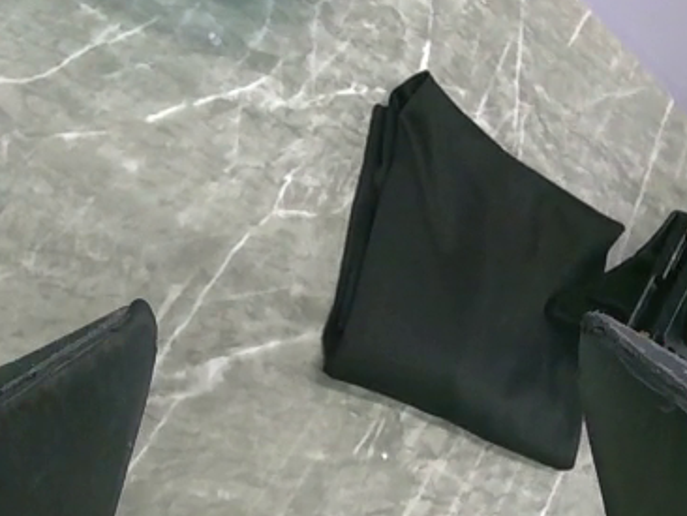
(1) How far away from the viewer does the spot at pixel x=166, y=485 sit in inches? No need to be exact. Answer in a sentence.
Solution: The distance from the camera to the spot at pixel x=166, y=485 is 14 in.
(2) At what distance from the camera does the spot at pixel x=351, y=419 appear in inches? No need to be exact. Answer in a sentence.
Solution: From the lens, the spot at pixel x=351, y=419 is about 17 in away.
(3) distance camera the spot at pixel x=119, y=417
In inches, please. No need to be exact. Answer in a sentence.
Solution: The spot at pixel x=119, y=417 appears at a camera distance of 5 in.
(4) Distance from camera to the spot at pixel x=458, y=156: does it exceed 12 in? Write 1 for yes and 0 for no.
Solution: 1
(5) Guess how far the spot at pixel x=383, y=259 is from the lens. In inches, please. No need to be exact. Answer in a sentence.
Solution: The spot at pixel x=383, y=259 lies at roughly 18 in from the camera.
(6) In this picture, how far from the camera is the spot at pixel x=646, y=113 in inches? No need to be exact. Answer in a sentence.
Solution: Looking through the camera, the spot at pixel x=646, y=113 is about 27 in away.
